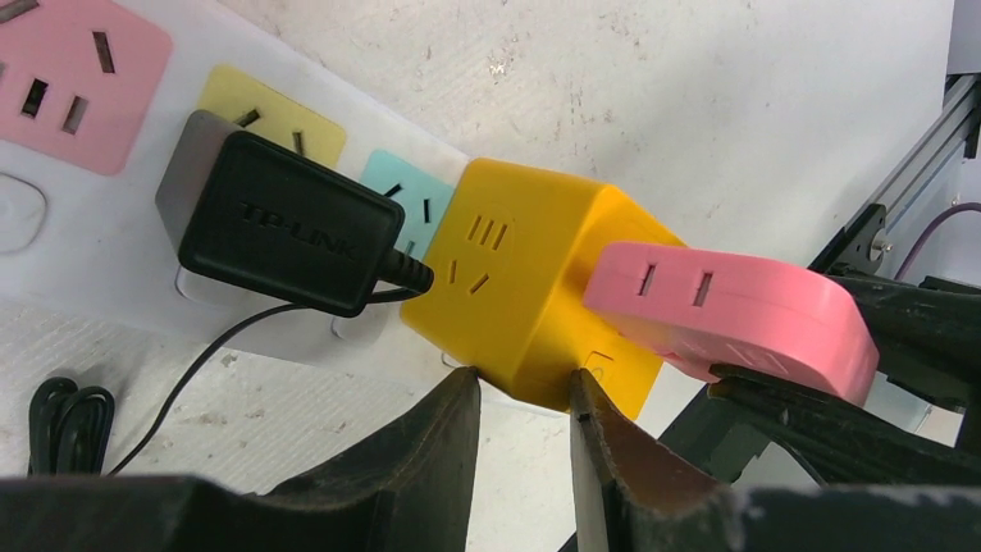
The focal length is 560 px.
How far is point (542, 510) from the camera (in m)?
0.308
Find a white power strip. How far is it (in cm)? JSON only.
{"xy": [89, 261], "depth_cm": 12.8}
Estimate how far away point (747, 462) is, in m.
0.469
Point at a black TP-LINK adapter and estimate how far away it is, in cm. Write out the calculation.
Location: (281, 229)
Edge pixels: (265, 293), (326, 167)
Size in the image = √((326 - 265)² + (293 - 167)²) = 140 px
Actual size ≈ 2.5 cm
Distance from the camera = focal length · actual size / size in the image = 560 · 2.5 / 140 = 10.0 cm
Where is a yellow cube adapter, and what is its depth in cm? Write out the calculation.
Location: (533, 218)
Edge pixels: (506, 392), (600, 183)
Size in the image = √((600 - 506)² + (392 - 183)²) = 229 px
Actual size ≈ 5.6 cm
Distance from the camera = focal length · actual size / size in the image = 560 · 5.6 / 229 = 13.7 cm
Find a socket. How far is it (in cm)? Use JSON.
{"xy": [85, 54], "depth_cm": 11.4}
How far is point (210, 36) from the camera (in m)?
0.125
